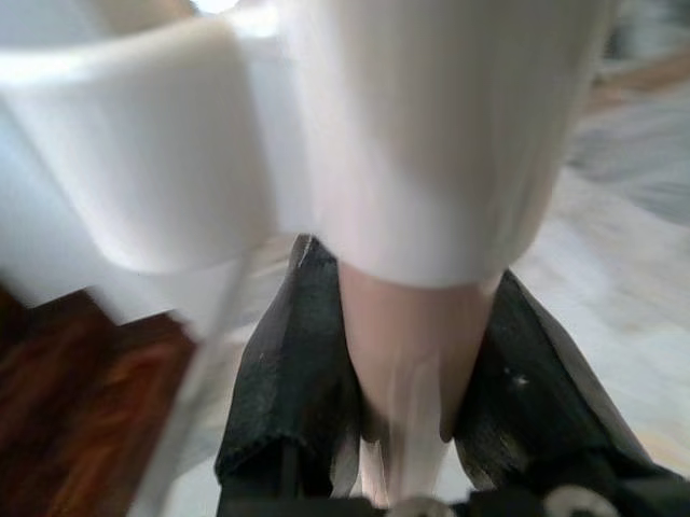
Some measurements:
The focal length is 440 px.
Question: Depth to the surface at (205, 212), please. (Unit: mm) Leave out the unit.
Answer: 68

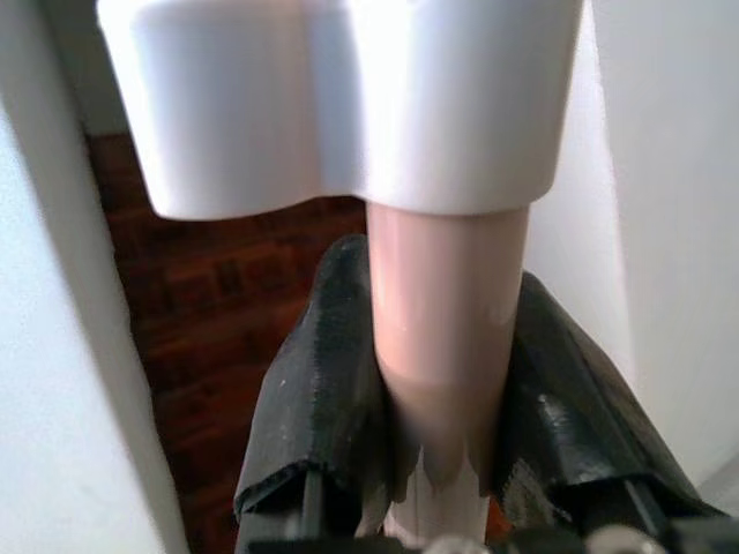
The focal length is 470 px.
Question: Depth to the surface at (521, 390), please. (Unit: mm) Leave out the unit.
Answer: 61

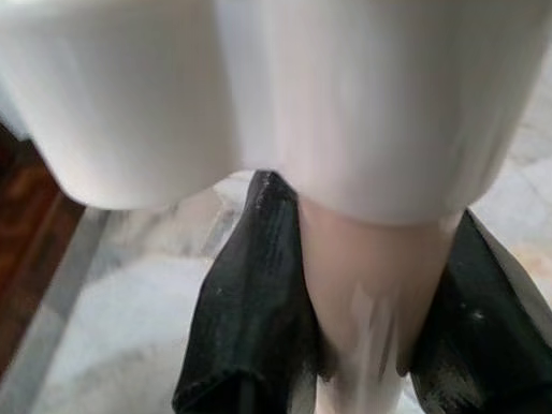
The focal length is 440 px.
Question: Depth to the surface at (346, 88), please. (Unit: mm) Leave out the unit.
Answer: 61

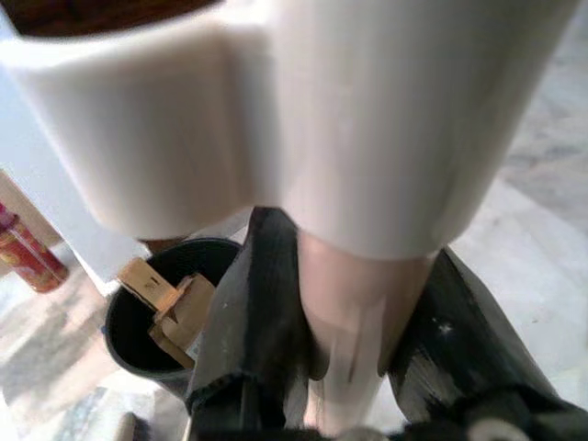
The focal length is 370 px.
Question: Depth to the surface at (438, 45), please. (Unit: mm) Leave out the unit.
Answer: 44

